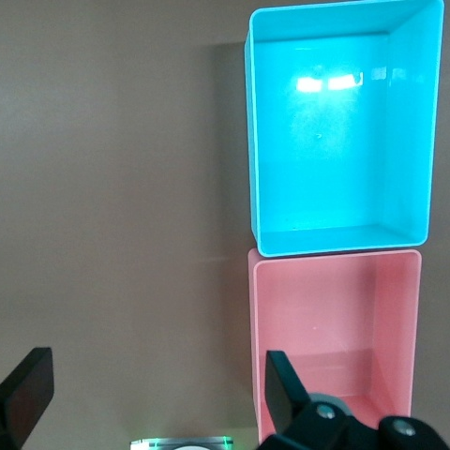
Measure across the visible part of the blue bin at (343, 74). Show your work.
Actual size ≈ 24.7 cm
Opposite edges: (249, 131), (434, 124)
Apparent size = √((434 - 249)² + (131 - 124)²) = 185 px
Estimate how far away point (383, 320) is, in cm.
61.0
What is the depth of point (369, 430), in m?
0.104
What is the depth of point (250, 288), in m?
0.589
